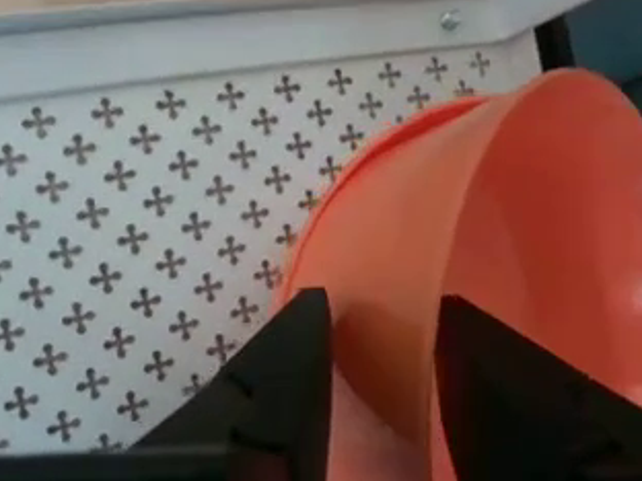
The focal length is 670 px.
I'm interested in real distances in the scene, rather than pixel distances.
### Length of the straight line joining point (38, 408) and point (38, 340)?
16 millimetres

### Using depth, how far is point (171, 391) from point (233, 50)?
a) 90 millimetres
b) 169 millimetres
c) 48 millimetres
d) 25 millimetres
a

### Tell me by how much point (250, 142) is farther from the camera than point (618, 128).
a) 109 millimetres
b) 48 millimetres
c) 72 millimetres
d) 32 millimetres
d

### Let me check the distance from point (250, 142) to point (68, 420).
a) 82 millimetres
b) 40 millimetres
a

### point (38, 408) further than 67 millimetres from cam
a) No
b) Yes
b

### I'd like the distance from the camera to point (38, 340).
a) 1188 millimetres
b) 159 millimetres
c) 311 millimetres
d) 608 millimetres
b

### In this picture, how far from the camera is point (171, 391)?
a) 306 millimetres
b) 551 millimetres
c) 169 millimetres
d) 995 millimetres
c

